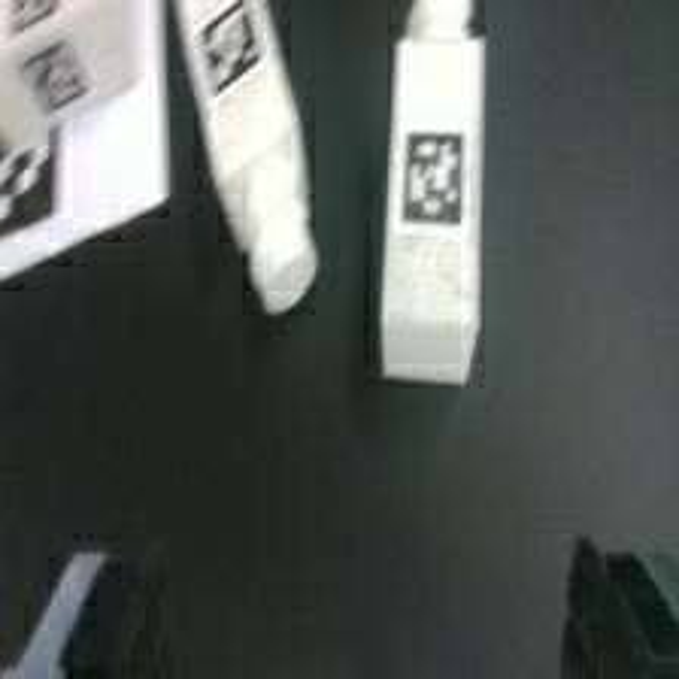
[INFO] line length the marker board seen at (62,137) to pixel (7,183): 2.7 centimeters.
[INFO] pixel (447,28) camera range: 18.0 centimeters.
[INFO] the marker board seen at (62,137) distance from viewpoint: 22.2 centimeters.
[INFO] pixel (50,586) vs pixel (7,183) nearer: Pixel (50,586).
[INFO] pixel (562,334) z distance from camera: 17.5 centimeters.
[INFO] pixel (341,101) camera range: 20.9 centimeters.
